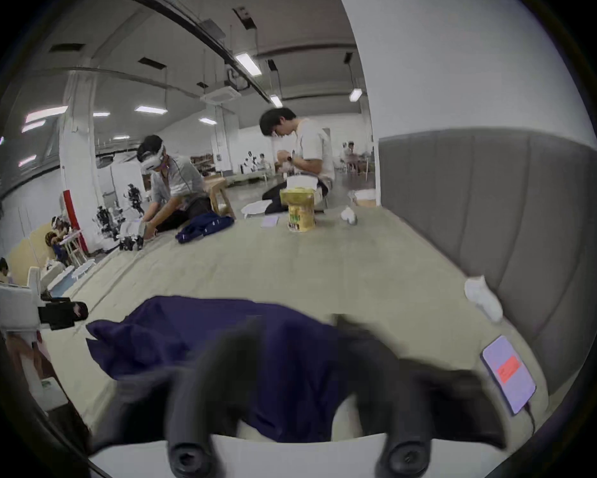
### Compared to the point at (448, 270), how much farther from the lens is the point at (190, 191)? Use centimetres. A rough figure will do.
81 centimeters

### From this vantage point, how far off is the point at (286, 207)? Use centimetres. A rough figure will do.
115 centimeters

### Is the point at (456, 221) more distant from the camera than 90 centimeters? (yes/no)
no

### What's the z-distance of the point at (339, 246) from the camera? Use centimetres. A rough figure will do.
59 centimeters

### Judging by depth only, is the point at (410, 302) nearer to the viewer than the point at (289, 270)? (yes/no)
yes

